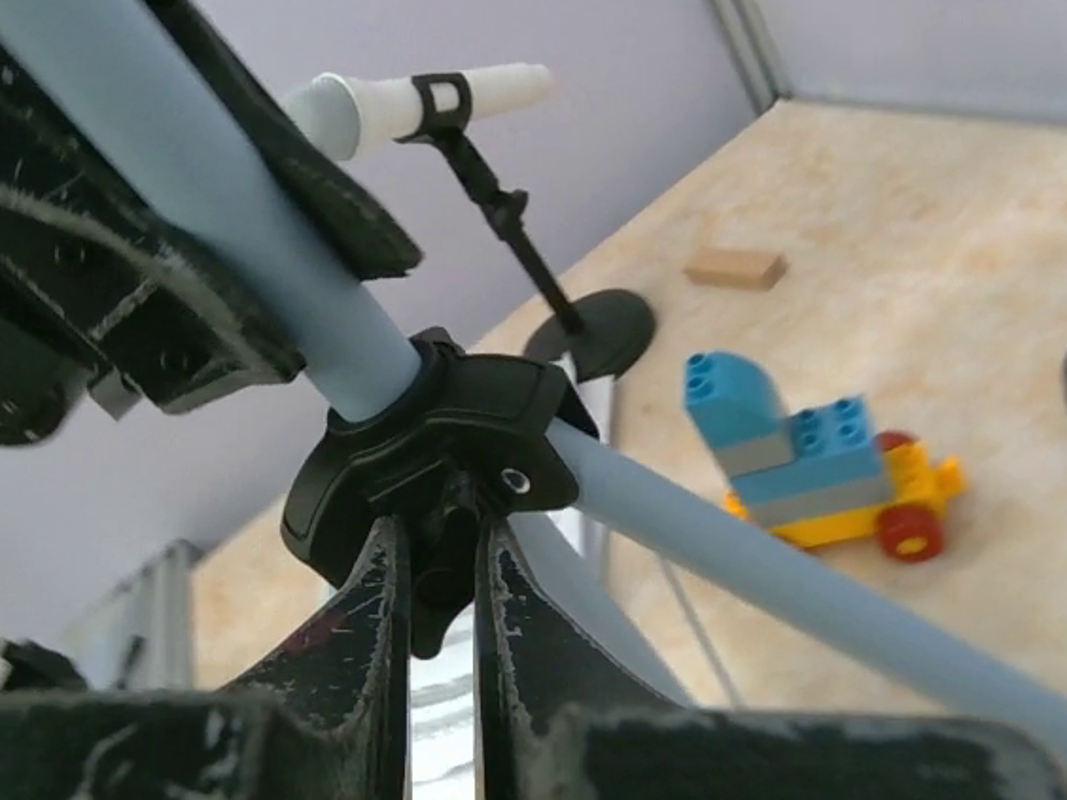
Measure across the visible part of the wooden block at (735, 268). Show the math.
Real size ~ 7.4 cm
Endpoints: (687, 265), (784, 272)
Size in the image = sqrt((784 - 687)**2 + (272 - 265)**2) = 97 px
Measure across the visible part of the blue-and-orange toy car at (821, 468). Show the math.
Real size ~ 11.7 cm
Endpoints: (697, 427), (945, 510)
Size in the image = sqrt((945 - 697)**2 + (510 - 427)**2) = 262 px
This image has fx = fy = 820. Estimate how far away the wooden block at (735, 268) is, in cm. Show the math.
Distance from the camera = focal length * real size / size in the image = 820 * 7.4 / 97 = 62.6 cm
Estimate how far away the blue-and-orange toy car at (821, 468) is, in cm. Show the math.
Distance from the camera = focal length * real size / size in the image = 820 * 11.7 / 262 = 36.6 cm
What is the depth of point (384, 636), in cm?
9.3
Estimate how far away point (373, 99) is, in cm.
47.2
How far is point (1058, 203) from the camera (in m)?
0.469
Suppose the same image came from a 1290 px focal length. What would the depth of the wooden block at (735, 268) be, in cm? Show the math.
Distance from the camera = focal length * real size / size in the image = 1290 * 7.4 / 97 = 98.4 cm
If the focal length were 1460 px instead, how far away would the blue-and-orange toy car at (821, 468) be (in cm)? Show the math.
Distance from the camera = focal length * real size / size in the image = 1460 * 11.7 / 262 = 65.2 cm
